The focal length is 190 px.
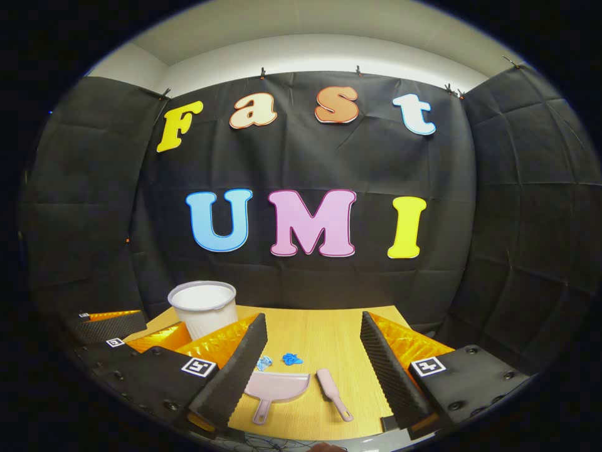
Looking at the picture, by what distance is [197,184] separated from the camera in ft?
2.284

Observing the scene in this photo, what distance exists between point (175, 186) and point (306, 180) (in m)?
0.598

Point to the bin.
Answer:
(203,308)

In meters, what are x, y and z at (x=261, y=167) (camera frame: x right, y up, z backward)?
(-0.146, 0.247, -0.666)

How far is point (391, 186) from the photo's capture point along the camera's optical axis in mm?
632

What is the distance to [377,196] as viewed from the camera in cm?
64.6

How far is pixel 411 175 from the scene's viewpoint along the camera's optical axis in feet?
2.009

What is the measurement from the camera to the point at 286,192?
674mm

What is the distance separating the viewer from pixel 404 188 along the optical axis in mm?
626

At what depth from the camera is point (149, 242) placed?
0.758 meters

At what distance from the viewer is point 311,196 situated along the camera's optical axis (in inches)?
26.36

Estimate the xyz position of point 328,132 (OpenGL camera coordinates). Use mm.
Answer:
(98, 399, -616)

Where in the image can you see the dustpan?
(278, 387)
